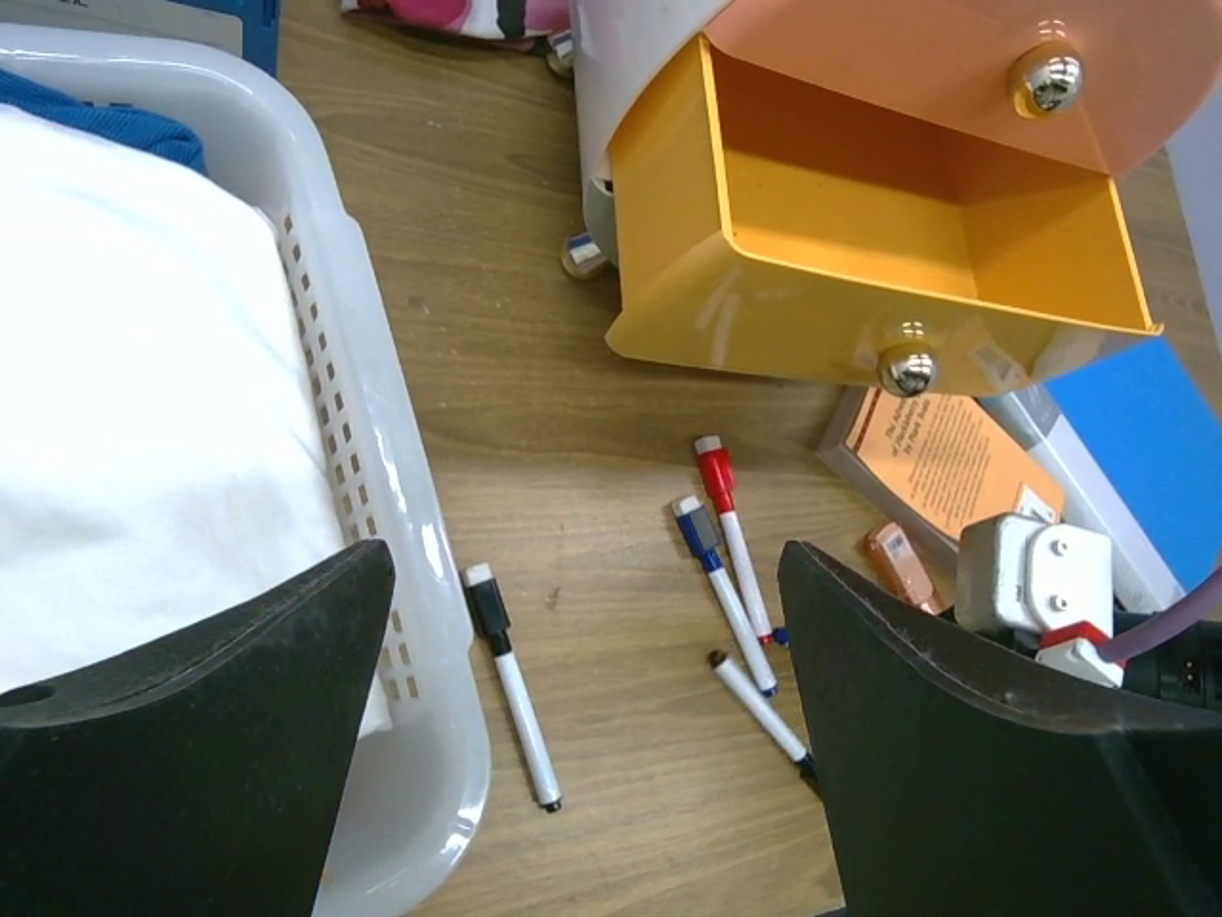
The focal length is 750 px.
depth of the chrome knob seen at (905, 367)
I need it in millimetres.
About 286mm.

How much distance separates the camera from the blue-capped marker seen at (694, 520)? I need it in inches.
About 15.1in.

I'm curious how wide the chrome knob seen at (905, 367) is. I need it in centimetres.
About 2.1cm.

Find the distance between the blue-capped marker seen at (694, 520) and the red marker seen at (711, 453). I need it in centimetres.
About 3.8cm.

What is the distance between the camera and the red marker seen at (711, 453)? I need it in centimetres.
About 39.6cm.

